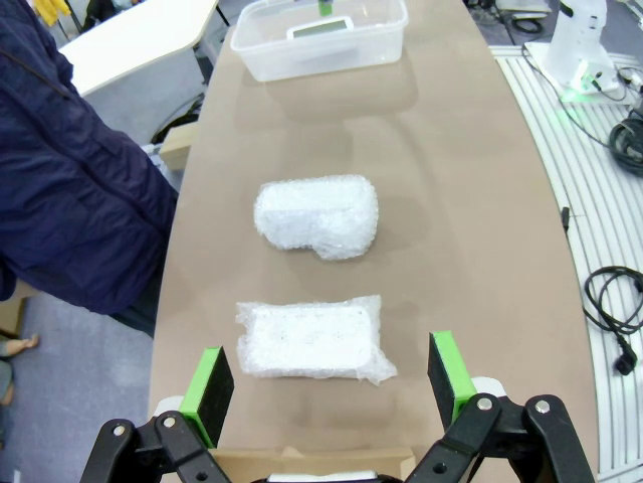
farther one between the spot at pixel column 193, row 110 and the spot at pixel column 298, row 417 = The spot at pixel column 193, row 110
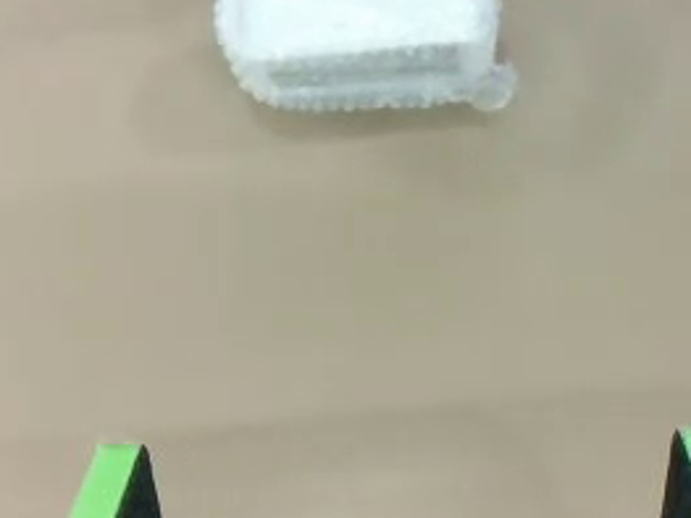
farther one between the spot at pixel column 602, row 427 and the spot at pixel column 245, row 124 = The spot at pixel column 245, row 124
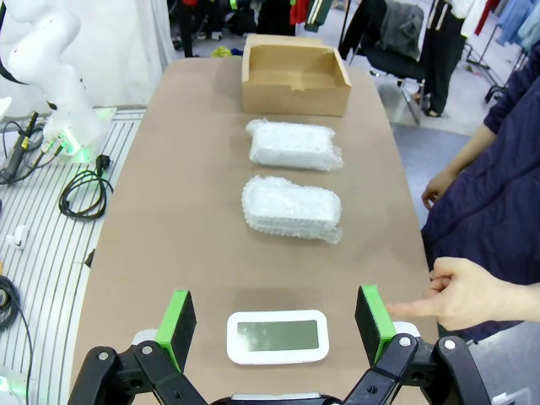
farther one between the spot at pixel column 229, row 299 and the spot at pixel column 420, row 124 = The spot at pixel column 420, row 124
